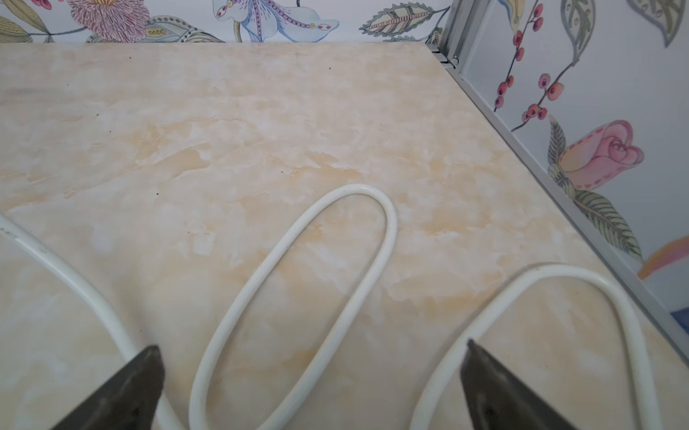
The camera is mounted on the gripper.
Q1. Give the depth of the spot at pixel (188, 91) relative to the camera. In meters, please. Leave out the unit.
A1. 0.288

Q2. Need the farther of the spot at pixel (114, 83) and the spot at pixel (117, 31) from the camera.
A2. spot at pixel (117, 31)

Q3. how far away is the spot at pixel (364, 274) from the camera in this shot
In meters, please. Leave out the unit.
A3. 0.193

Q4. How far into the scene is the spot at pixel (495, 154), counting from the camera? In meters, please. Leave out the unit.
A4. 0.284

Q5. What's the depth of the spot at pixel (594, 187) in this frame? In meters, please. Leave out the unit.
A5. 0.321

Q6. How far is the spot at pixel (10, 101) from me, looking through this camera? In meters, please. Leave out the unit.
A6. 0.244

Q7. How far apart are the spot at pixel (594, 187) and the spot at pixel (117, 31) in real space, point to point? In meters, please. Leave out the unit.
A7. 0.575

